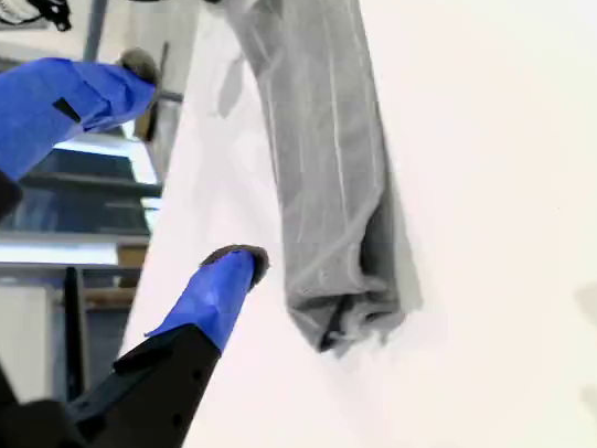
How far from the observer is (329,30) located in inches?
14.75

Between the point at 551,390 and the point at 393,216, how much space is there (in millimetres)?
128

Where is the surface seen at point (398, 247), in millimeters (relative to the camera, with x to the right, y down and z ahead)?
(61, 14, 305)

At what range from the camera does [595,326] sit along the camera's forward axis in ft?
0.672

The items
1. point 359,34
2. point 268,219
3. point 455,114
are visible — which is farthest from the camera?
point 268,219

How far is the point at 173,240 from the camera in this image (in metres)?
0.732

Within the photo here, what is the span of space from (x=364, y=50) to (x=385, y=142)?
0.235 ft

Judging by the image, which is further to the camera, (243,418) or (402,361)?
(243,418)

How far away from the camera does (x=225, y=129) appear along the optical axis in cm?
57.0

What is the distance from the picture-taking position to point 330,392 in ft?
1.169

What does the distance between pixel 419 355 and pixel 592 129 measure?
0.146 metres

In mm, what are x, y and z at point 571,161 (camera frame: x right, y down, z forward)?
(116, -27, 217)

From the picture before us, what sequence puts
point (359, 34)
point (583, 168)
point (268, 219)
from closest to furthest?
1. point (583, 168)
2. point (359, 34)
3. point (268, 219)

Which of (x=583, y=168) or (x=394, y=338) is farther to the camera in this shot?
(x=394, y=338)

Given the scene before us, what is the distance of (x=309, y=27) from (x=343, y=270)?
21.3 centimetres

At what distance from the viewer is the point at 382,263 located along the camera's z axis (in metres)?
0.313

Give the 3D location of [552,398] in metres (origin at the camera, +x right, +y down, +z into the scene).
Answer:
(0.107, 0.074, 0.218)

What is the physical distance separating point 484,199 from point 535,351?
7.5 cm

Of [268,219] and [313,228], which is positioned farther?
[268,219]

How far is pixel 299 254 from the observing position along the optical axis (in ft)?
1.186

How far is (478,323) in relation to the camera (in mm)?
253

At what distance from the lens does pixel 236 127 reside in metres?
0.540

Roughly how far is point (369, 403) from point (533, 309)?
5.17 inches
